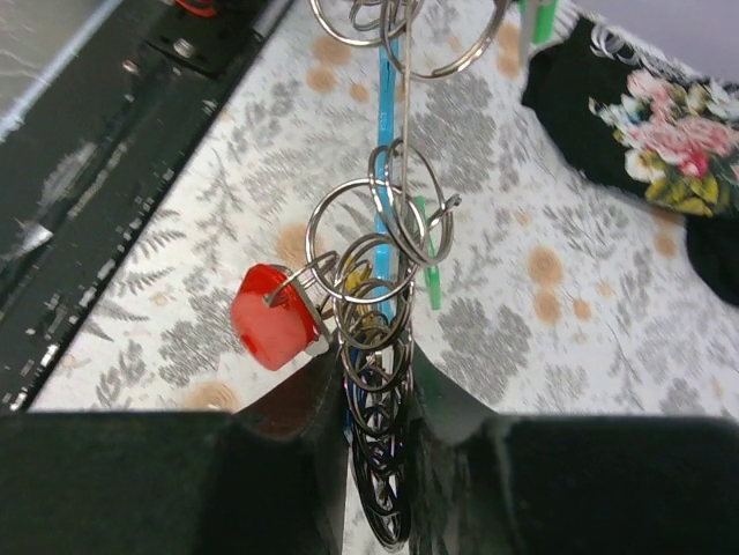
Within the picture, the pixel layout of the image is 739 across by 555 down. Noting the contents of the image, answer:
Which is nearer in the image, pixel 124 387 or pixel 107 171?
pixel 124 387

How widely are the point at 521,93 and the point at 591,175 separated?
12.2 centimetres

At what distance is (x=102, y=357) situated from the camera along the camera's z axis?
1.062 ft

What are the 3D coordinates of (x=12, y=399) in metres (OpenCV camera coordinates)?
(-0.245, 0.079, 0.302)

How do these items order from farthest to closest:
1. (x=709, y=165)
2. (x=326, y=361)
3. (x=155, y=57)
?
(x=709, y=165)
(x=155, y=57)
(x=326, y=361)

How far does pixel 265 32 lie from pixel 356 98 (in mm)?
110

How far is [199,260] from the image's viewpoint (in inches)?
14.23

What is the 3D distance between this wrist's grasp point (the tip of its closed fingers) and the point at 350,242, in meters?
0.256

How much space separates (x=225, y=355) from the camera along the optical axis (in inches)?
13.63

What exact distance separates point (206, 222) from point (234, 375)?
12.7 cm

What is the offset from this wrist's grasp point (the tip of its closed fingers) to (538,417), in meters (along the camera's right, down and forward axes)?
(0.013, -0.008, -0.115)

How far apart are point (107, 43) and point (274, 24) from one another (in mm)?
152

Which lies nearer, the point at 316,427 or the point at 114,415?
the point at 114,415

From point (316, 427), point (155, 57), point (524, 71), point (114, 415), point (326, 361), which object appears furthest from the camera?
point (524, 71)

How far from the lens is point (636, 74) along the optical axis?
51.3cm

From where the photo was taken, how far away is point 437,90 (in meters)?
0.473

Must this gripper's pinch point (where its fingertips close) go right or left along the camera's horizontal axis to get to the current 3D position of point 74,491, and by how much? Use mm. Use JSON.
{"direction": "left", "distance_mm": 20}

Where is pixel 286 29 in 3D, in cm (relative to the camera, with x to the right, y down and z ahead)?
(-8.7, -25.3, 44.9)

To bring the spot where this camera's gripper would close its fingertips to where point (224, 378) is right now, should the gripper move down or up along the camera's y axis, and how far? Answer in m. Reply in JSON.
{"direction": "down", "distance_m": 0.054}

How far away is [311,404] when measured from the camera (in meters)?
0.085

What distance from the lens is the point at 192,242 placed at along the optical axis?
36.4cm

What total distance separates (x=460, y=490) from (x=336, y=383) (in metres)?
0.052

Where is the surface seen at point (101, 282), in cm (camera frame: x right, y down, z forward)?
(-20.6, 0.0, 33.8)

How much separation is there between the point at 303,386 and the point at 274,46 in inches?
17.10

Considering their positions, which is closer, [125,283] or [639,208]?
[125,283]

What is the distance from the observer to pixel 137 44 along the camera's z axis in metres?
0.398

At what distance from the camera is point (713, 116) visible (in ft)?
1.709
